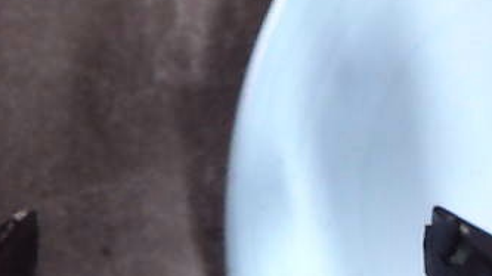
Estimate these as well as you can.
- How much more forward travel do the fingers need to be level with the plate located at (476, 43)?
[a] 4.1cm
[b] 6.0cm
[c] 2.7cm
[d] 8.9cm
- [b] 6.0cm
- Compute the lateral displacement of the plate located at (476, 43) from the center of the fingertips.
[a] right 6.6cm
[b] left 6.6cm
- [a] right 6.6cm
